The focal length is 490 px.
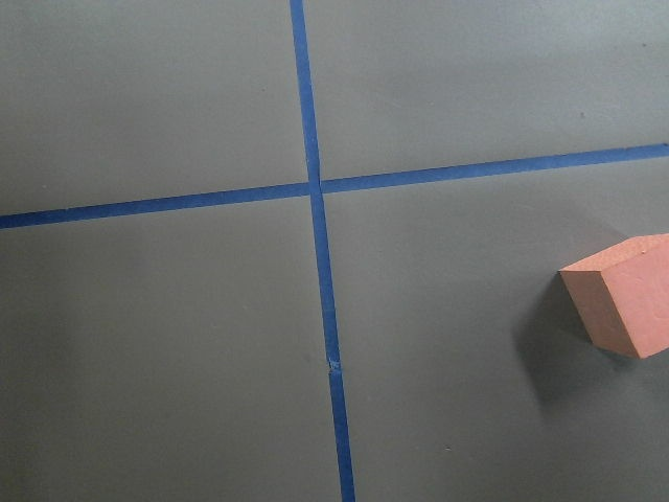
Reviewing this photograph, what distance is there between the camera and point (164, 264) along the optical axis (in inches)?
14.33

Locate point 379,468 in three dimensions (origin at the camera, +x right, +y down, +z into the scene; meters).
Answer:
(0.033, 0.157, 0.358)

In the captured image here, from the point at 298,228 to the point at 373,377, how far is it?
12.4cm

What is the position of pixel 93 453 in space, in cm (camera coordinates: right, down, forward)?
(-17.9, 14.8, 36.0)

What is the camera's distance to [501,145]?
364 millimetres

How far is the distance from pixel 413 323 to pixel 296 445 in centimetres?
12.4

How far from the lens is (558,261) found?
1.185ft

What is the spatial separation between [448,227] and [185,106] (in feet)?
0.716

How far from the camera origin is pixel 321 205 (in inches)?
14.35

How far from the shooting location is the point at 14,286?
0.365m

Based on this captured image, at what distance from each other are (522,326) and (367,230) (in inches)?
5.31

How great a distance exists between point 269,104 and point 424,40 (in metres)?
0.127

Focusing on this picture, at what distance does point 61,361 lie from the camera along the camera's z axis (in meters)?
0.362

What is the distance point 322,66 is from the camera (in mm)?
368

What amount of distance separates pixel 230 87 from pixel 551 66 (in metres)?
0.242

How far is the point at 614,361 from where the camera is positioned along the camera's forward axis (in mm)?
358

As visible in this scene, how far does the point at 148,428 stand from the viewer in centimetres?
36.0

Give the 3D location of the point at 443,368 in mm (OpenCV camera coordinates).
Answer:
(80, 85, 360)
